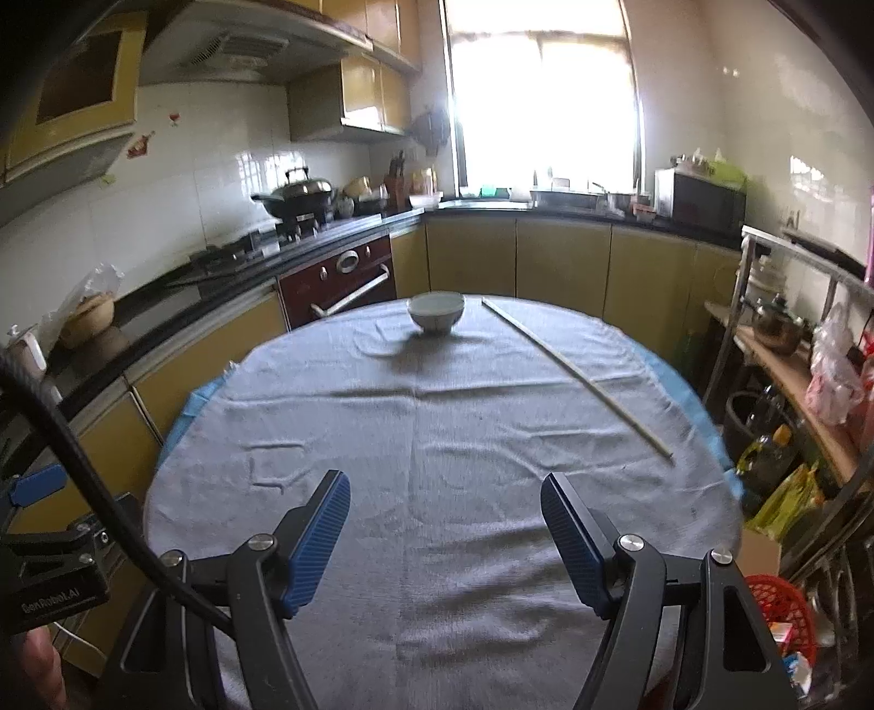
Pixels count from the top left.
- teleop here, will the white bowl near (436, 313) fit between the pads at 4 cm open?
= no
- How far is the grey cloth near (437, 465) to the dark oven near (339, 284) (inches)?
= 29.1
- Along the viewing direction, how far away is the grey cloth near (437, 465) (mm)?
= 380
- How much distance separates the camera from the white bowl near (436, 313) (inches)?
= 24.1
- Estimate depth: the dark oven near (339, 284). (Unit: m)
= 0.934
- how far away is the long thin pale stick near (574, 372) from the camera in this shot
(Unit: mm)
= 513
